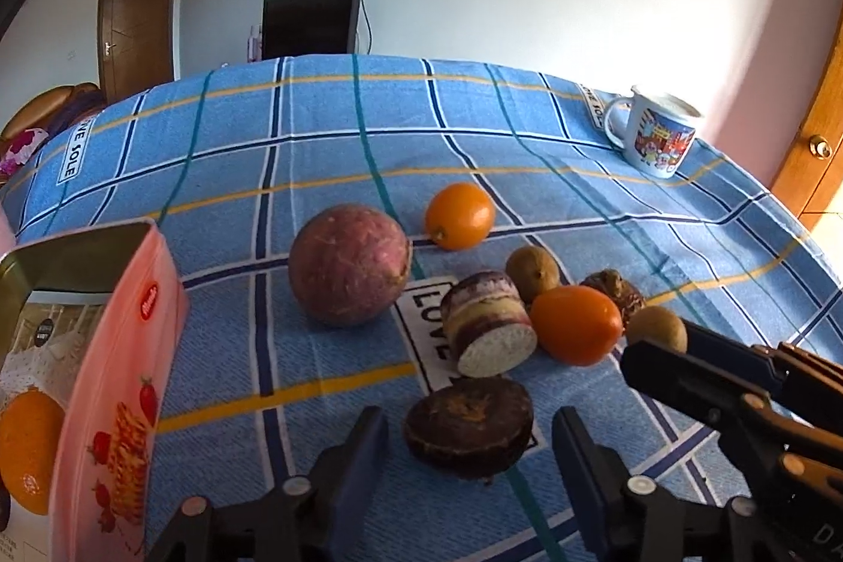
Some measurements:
<question>Imagine the robot picked up the dark halved fruit @ column 468, row 435 and placed it at the oranges. Would it have moved the object closer to the camera or farther from the camera?</question>
<answer>Farther</answer>
<question>Check this for me: is one of the oranges narrower than 6 centimeters? Yes or no?</question>
<answer>Yes</answer>
<question>To be placed on the oranges, does the dark halved fruit @ column 468, row 435 have to go down or up in the frame?</question>
<answer>Up</answer>
